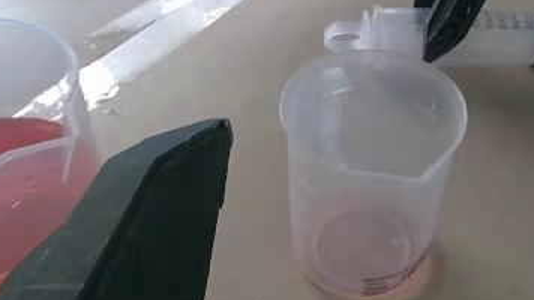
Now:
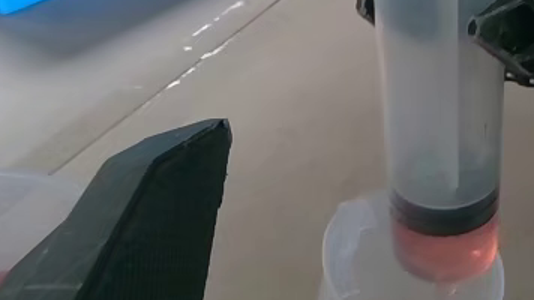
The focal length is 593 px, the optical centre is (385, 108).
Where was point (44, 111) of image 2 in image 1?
[80, 19]
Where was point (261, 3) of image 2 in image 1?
out of view
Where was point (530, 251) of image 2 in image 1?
out of view
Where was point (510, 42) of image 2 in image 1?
moved
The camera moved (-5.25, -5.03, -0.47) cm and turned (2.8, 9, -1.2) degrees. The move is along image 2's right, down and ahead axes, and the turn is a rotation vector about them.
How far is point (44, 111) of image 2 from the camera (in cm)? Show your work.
Match in image 1: (80, 19)
Lens distortion: too large to triangulate
Estimated depth: about 37.5 cm
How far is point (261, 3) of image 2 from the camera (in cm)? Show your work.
Match in image 1: out of view, so can't triangulate
Estimated depth: about 54.0 cm
